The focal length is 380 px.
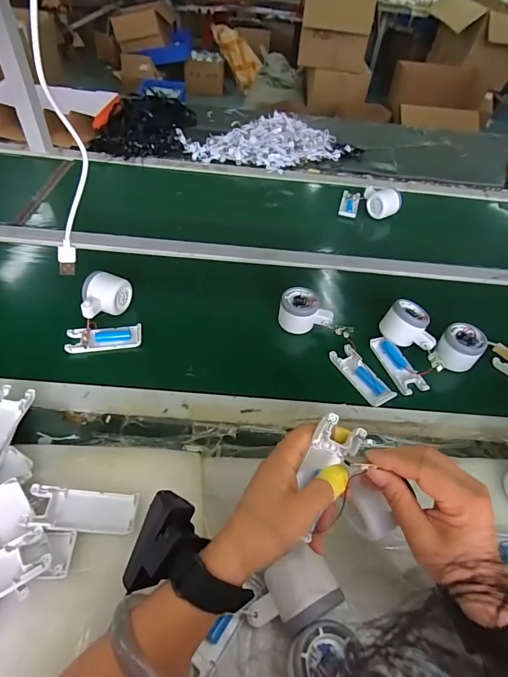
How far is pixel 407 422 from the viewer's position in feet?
1.693

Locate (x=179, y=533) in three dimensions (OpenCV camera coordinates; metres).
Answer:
(-0.056, 0.148, 0.291)

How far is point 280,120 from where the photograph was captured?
102.3cm

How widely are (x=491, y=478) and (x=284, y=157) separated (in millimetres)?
841

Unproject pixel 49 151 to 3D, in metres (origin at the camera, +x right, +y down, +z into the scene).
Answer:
(-0.493, -0.452, 0.929)

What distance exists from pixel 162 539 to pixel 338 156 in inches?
41.07

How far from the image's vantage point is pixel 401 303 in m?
0.597

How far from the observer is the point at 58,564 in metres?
0.358

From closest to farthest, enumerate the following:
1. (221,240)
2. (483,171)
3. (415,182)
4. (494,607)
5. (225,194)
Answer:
(494,607), (221,240), (225,194), (415,182), (483,171)

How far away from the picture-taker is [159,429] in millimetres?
479

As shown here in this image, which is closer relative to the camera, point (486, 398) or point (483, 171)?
point (486, 398)

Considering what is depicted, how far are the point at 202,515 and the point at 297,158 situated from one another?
2.942 ft

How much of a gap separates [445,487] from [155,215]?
72.8 cm

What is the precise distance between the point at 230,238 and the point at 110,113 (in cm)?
56.2

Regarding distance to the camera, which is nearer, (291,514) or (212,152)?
(291,514)

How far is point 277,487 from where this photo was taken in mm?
297

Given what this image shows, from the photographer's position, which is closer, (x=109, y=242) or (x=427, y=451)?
(x=427, y=451)

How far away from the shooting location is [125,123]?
103.3 centimetres

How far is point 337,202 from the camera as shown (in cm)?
88.6

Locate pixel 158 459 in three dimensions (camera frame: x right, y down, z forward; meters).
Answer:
(-0.112, 0.142, 0.451)

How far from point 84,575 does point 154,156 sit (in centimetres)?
91.8

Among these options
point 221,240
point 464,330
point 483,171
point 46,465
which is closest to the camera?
point 46,465

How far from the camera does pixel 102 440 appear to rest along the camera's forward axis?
0.464m
